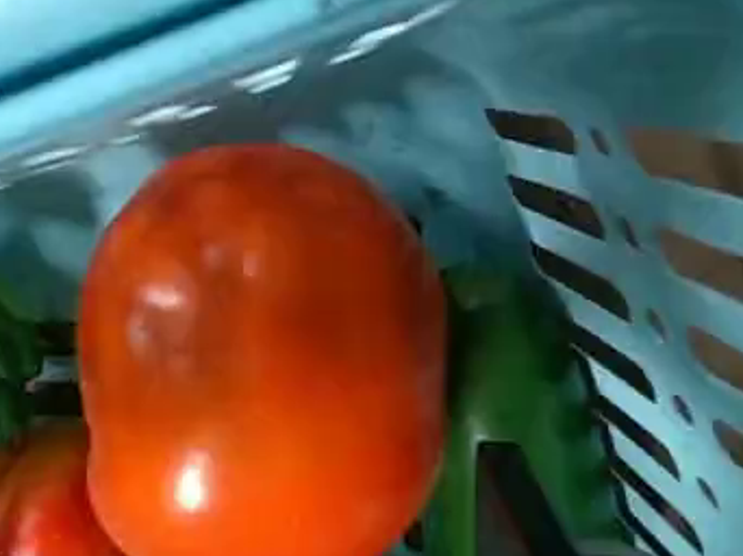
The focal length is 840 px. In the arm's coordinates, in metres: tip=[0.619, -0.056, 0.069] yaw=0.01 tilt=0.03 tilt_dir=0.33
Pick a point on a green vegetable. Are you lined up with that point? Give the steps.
Green vegetable: pixel (507, 392)
Spot straight below the gripper: (234, 450)
Error right in the picture ≈ 0.059 m
Error up in the picture ≈ -0.001 m
Picture right, in the arm's axes = (cos(yaw), sin(yaw)) = (cos(0.01), sin(0.01)) = (1.000, 0.010)
Picture up, in the arm's axes = (-sin(yaw), cos(yaw)) = (-0.010, 1.000)
Move = error right × picture right + error up × picture up = 0.059 × (1.000, 0.010) + (-0.001) × (-0.010, 1.000) = (0.059, 0.000) m
Target = tip + move = (0.619, -0.056) + (0.059, 0.000) = (0.678, -0.056) m
Length of the move = √(0.059² + 0.000²) = 0.059 m
Lined up (within 0.02 m)? 0.059 ≥ 0.02, so no
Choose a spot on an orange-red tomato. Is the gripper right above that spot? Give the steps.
Orange-red tomato: pixel (259, 357)
Spot straight below the gripper: (234, 450)
Error right in the picture ≈ 0.004 m
Error up in the picture ≈ 0.024 m
Picture right, in the arm's axes = (cos(yaw), sin(yaw)) = (cos(0.01), sin(0.01)) = (1.000, 0.010)
Picture up, in the arm's axes = (-sin(yaw), cos(yaw)) = (-0.010, 1.000)
Move = error right × picture right + error up × picture up = 0.004 × (1.000, 0.010) + 0.024 × (-0.010, 1.000) = (0.004, 0.024) m
Target = tip + move = (0.619, -0.056) + (0.004, 0.024) = (0.623, -0.032) m
Length of the move = √(0.004² + 0.024²) = 0.024 m
Lined up (within 0.02 m)? 0.024 ≥ 0.02, so no
